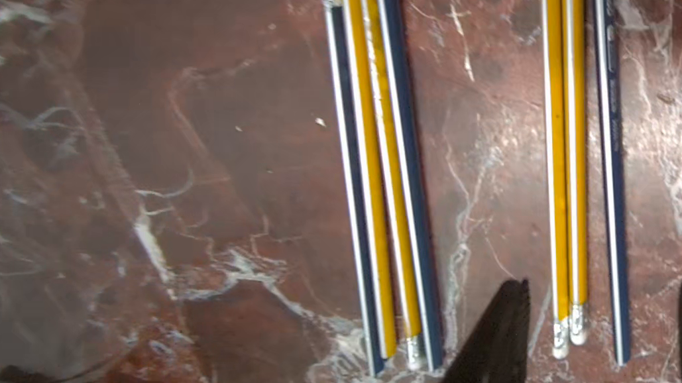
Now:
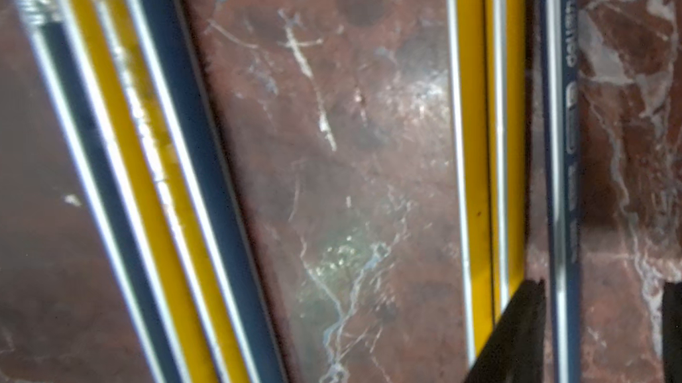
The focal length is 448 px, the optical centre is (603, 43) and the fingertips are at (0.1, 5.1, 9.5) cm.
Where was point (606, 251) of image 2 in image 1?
[639, 149]
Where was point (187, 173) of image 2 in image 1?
[393, 95]
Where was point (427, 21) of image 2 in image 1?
out of view
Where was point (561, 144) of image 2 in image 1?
[605, 65]
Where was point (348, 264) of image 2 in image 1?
[475, 163]
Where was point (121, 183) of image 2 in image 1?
[356, 103]
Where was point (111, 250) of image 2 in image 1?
[344, 152]
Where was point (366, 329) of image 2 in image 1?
[483, 215]
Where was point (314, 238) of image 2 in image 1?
[456, 144]
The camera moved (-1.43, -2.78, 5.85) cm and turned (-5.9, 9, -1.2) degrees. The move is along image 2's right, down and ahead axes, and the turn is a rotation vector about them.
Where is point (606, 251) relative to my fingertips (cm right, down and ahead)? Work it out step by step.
Same point in image 1: (639, 149)
Lens distortion: small
With the camera's turn undone = (639, 149) rotated by (5.9, -9, 1.2) degrees = (567, 101)
Shift in y = 101 - 251 = -150 px
Pixels from centre = 101 - 43 = 58 px
Depth = (focal length · move down - pixels from centre · move ahead) / shift = (448 · (-2.78) - 58 · 5.85) / (-150) = (-1245.44 - 339.3) / (-150) = -1584.74 / (-150) = 10.6 cm
Right of the camera ≈ 0.1 cm
Down from the camera ≈ 4.6 cm
Offset = (right, down, depth) - fingertips = (0.1, 4.6, 10.6) - (0.1, 5.1, 9.5) = (0.0, -0.5, 1.1) cm
If I closed now, would that point be between the fingertips? maybe
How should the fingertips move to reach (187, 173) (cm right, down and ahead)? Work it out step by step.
Same point in image 1: (393, 95)
Lens distortion: small
With the camera's turn undone = (393, 95) rotated by (5.9, -9, 1.2) degrees = (301, 46)
Shift in y = 46 - 173 = -127 px
Pixels from centre = 46 - 43 = 3 px
Depth = (focal length · move down - pixels from centre · move ahead) / shift = (448 · (-2.78) - 3 · 5.85) / (-127) = (-1245.44 - 17.55) / (-127) = -1262.99 / (-127) = 9.9 cm
Right of the camera ≈ -9.2 cm
Down from the camera ≈ 2.7 cm
Offset = (right, down, depth) - fingertips = (-9.2, 2.7, 9.9) - (0.1, 5.1, 9.5) = (-9.3, -2.4, 0.4) cm
If I closed now, would that point be between the fingertips? no
